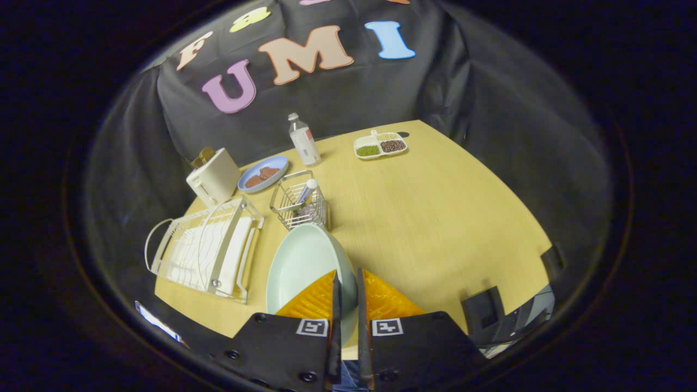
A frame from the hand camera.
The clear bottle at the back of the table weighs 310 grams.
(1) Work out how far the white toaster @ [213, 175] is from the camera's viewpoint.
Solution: About 463 mm.
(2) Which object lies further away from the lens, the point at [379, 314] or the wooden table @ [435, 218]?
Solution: The wooden table @ [435, 218].
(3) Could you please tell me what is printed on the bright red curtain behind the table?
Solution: The curtain is actually black, with colourful letters on it.
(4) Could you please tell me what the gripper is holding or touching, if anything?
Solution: The gripper appears to be at the edge of the pale green bowl, though it's hard to tell whether it is gripping it.
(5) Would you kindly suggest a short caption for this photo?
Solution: Robot gripper over a tabletop with kitchen items
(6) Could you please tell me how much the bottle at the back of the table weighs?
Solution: The bottle weighs 310 grams.
